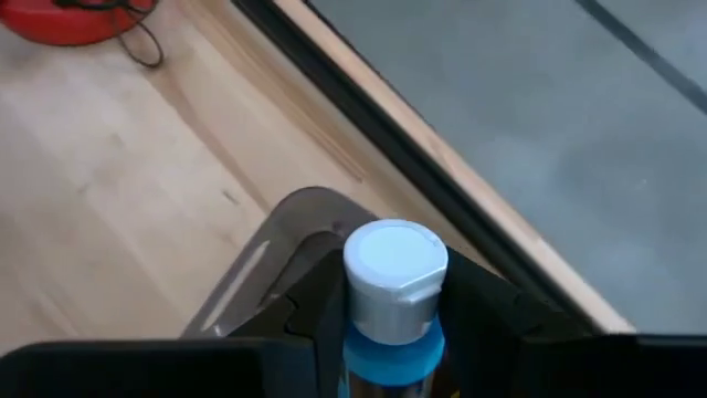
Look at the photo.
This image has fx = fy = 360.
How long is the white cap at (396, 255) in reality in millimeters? around 32 mm
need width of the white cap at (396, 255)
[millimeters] around 23 mm
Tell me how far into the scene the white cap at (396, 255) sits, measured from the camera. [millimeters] around 92 mm
